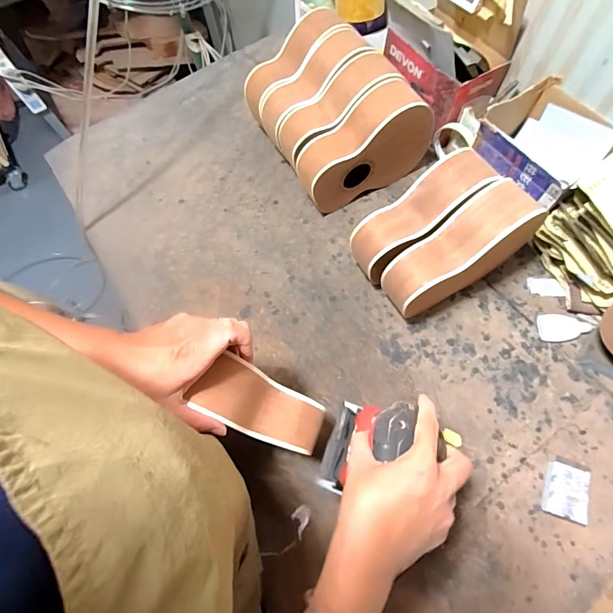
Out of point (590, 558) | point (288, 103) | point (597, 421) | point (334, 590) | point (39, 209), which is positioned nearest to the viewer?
point (334, 590)

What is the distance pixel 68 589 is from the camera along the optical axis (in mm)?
146

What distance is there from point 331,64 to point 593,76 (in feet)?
1.33

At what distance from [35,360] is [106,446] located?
6.4 cm

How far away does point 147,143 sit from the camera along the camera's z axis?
782 mm

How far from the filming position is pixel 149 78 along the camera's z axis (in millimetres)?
1697

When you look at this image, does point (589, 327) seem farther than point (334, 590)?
Yes

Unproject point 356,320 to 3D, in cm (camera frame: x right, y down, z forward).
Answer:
(8.4, 2.1, 61.4)

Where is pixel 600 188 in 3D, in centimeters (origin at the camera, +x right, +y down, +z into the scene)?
(41.3, -16.7, 49.9)

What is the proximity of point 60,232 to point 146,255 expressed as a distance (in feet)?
4.53

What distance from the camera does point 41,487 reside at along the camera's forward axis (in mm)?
165

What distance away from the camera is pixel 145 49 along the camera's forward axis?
1.69 metres

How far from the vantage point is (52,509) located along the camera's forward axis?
0.526 ft

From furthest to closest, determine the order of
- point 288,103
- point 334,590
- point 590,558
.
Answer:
point 288,103 → point 590,558 → point 334,590

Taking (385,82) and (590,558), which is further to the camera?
(385,82)

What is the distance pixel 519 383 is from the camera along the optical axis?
550 mm

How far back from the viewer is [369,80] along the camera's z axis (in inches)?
22.51

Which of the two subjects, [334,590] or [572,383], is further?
[572,383]

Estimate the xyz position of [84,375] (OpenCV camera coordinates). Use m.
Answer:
(-0.137, 0.042, 0.231)

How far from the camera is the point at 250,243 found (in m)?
0.68

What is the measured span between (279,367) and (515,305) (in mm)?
402

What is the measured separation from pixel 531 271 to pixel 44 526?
0.69 m

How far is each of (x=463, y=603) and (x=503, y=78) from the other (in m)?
0.81
